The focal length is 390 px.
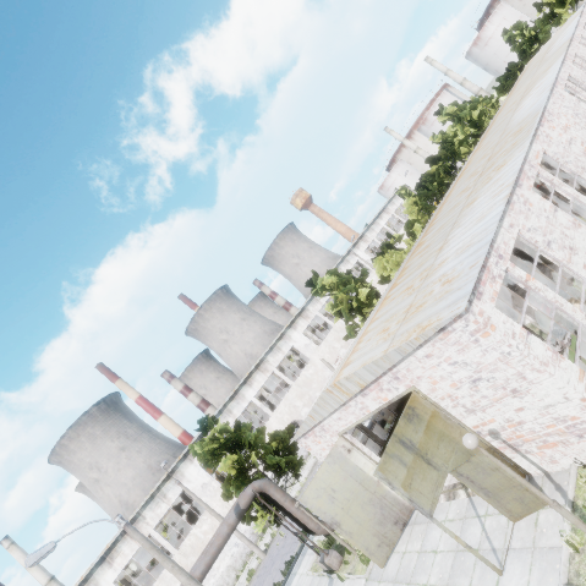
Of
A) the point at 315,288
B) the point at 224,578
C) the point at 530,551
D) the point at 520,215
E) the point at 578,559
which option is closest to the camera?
the point at 578,559

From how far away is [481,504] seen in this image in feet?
40.7

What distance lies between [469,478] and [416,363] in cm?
322

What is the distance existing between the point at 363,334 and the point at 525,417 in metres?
5.99

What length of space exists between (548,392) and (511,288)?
13.6 m

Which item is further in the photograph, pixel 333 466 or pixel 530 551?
pixel 333 466

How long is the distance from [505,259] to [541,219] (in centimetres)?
306

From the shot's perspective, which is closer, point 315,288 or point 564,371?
point 564,371

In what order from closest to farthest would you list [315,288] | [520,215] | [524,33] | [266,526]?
[520,215], [315,288], [266,526], [524,33]

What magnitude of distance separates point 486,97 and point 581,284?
7582 cm

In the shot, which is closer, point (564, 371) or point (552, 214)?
point (564, 371)

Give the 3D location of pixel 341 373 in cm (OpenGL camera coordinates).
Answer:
(169, -269, -1337)

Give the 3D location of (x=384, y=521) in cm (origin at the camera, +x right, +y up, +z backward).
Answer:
(354, -866, -1530)

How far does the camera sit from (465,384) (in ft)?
33.9

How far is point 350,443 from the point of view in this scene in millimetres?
16000

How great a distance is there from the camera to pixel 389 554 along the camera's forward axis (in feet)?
49.2

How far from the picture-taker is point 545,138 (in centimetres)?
1569

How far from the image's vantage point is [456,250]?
12.3 meters

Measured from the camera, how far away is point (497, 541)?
10874 millimetres

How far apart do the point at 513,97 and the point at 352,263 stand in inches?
1169

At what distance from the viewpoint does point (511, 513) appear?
34.2 feet

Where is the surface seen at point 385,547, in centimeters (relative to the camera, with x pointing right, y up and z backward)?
(352, -945, -1506)

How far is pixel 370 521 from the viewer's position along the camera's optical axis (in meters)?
15.2
